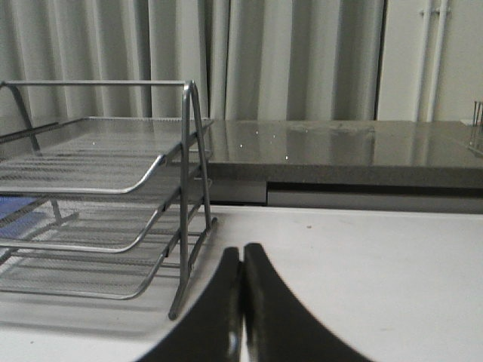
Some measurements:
Q1. How should I move, left or right, to get my gripper in line with the rack at pixel [71, 196]?
A1. left

Q2. In gripper-forward terms, how far away is the rack at pixel [71, 196] from the tips in cm? Leave out the unit.
A2. 27.0

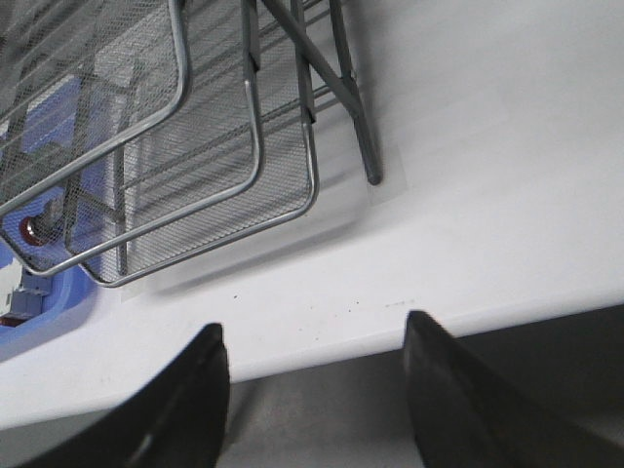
Q3. How should I move, left or right, to get my gripper in line with the rack at pixel [209, 175]?
A3. left

Q4. In gripper-forward terms, how far away is the rack at pixel [209, 175] from the tips in cm? Leave out the unit.
A4. 34.3

